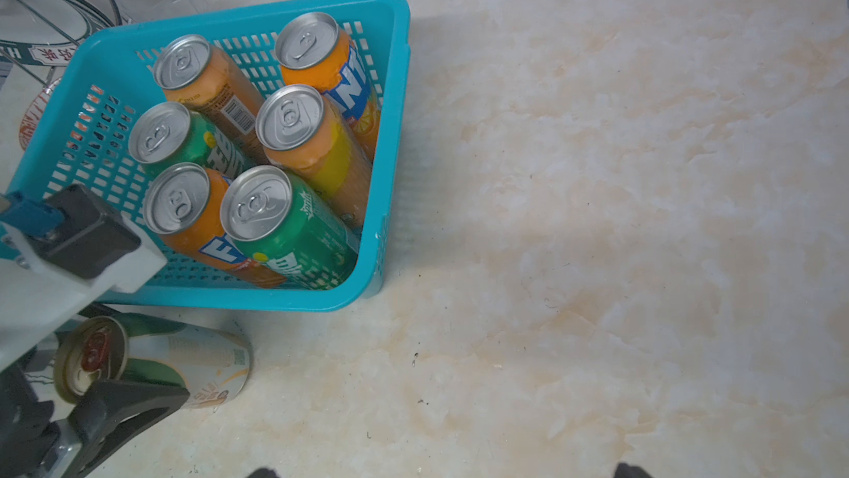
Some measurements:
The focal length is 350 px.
distance camera the gold-topped can
No need to be exact.
Answer: Roughly 25 centimetres.
Quick one: depth of the basket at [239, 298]? No need to be exact.
Answer: That's 23 centimetres.
can u tell if the basket is left or right of gripper
Answer: Confirmed: left.
